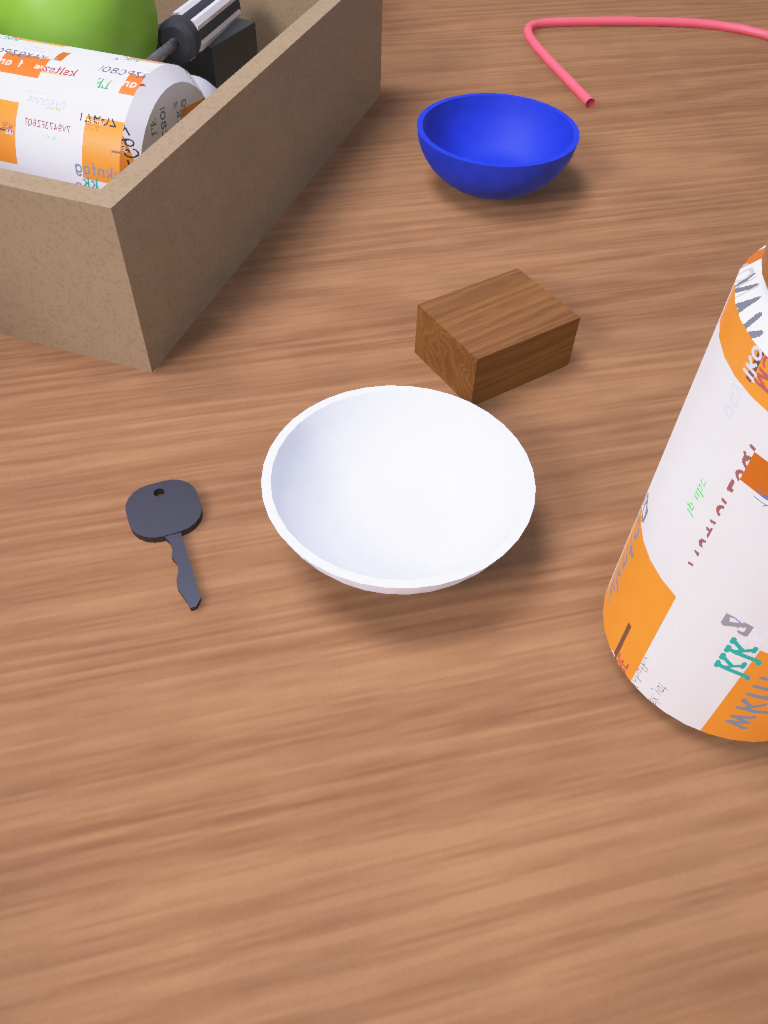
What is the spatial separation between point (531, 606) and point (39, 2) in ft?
1.20

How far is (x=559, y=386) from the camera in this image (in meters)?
0.34

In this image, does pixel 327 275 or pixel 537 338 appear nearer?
pixel 537 338

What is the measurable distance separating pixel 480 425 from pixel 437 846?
14.3 cm

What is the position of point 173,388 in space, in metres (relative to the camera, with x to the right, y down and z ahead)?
(-0.088, -0.052, 0.336)

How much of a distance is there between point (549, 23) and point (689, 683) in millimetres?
570

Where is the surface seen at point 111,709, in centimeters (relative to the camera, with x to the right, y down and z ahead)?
(-8.2, 6.0, 24.1)

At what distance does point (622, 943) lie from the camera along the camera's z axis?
0.20 metres

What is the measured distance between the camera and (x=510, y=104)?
18.13 inches

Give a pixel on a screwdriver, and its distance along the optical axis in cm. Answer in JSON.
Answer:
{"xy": [193, 28], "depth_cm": 43.2}

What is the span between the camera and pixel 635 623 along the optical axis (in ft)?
0.76

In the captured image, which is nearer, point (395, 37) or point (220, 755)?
point (220, 755)

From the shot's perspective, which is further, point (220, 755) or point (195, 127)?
point (195, 127)

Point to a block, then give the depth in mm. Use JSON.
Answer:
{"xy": [495, 335], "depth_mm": 323}

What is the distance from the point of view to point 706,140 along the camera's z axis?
496 mm

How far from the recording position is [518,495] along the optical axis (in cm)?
27.0

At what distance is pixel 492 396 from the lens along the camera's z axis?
33.6 centimetres

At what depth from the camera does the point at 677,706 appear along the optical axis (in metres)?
0.23

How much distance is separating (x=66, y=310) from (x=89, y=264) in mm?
32
